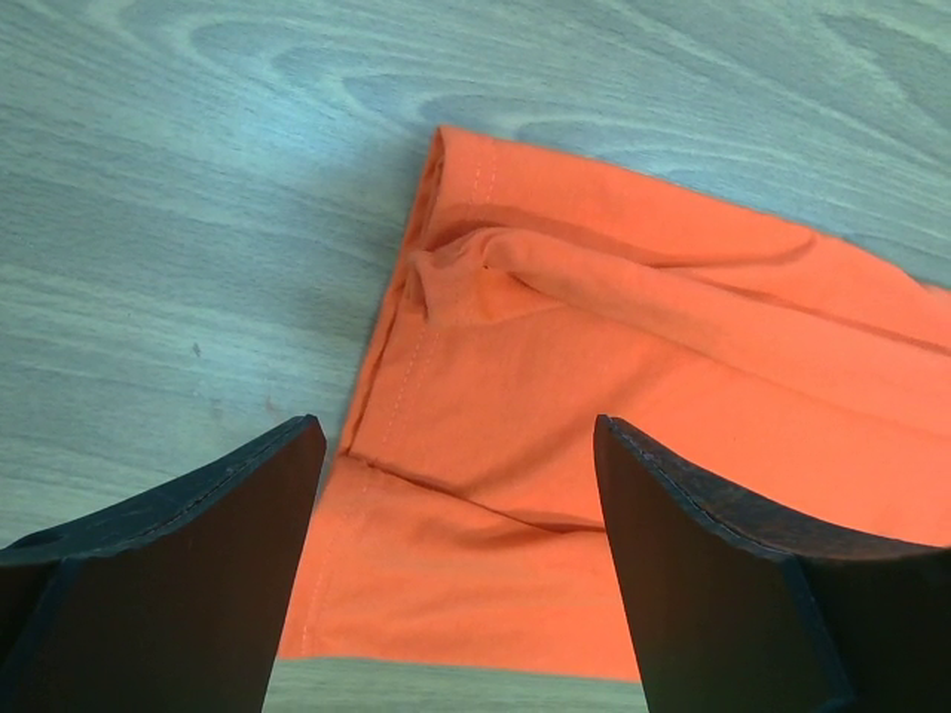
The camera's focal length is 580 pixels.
| gripper advance to level with the orange cloth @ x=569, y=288 (centimeters) | 8.6 |
| gripper lateral delta to the orange cloth (centimeters; use signs: + is right) | 4.2 |
